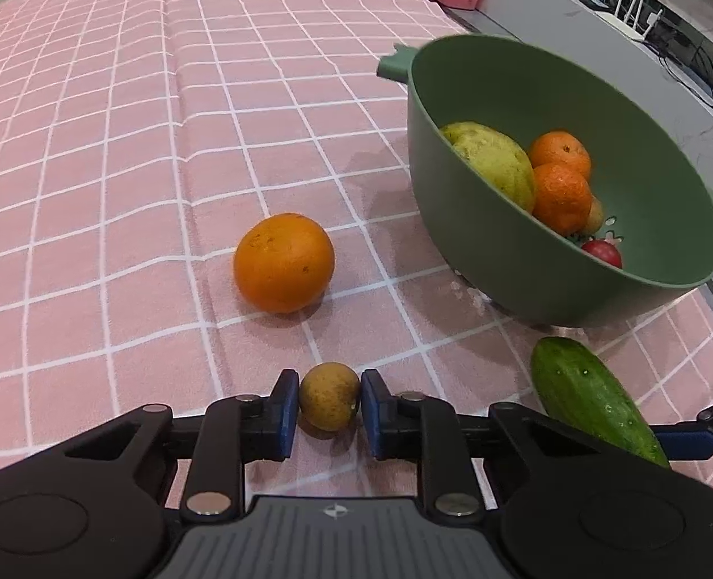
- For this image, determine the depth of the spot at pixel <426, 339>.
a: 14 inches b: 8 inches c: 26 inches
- b: 8 inches
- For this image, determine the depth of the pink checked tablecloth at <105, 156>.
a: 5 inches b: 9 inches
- b: 9 inches
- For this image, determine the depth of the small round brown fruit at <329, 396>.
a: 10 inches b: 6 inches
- b: 6 inches
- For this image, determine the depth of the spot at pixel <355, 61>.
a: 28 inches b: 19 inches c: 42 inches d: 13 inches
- d: 13 inches
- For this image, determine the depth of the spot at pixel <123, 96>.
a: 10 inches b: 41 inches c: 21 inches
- a: 10 inches
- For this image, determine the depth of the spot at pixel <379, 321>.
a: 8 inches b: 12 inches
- a: 8 inches
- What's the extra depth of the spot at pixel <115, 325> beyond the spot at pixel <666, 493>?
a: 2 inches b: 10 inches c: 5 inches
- c: 5 inches
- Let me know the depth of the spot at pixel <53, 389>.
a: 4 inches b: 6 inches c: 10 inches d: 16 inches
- b: 6 inches
